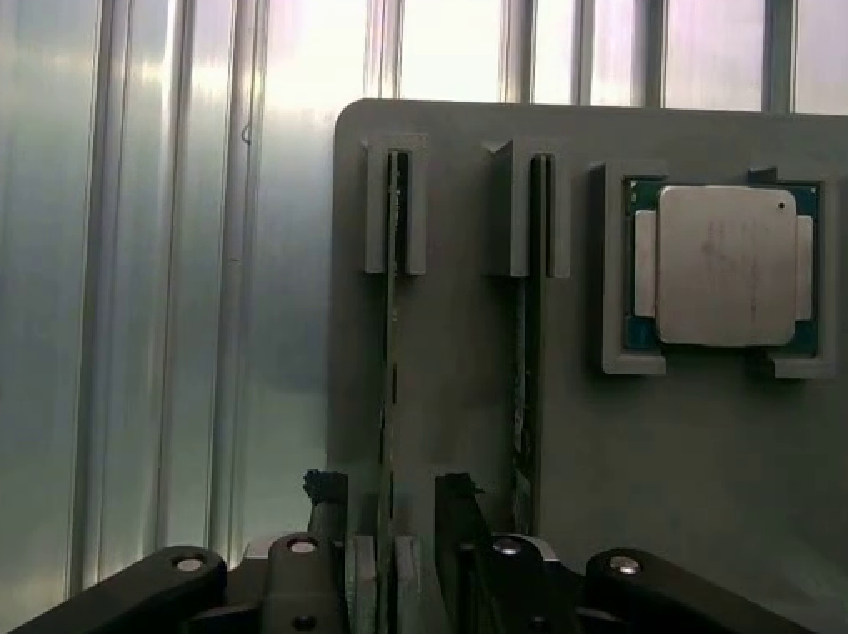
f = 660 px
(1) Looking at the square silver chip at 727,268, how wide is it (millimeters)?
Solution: 38 millimeters
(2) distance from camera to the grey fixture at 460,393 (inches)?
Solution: 7.2 inches
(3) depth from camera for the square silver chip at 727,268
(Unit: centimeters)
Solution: 17.3 centimeters
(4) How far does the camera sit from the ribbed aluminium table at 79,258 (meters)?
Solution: 0.191 meters
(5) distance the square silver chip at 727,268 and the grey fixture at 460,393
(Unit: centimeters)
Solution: 7.9 centimeters
